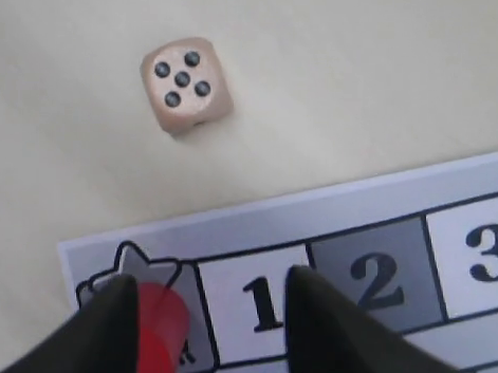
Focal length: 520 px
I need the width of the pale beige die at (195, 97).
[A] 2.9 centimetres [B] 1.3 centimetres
[A] 2.9 centimetres
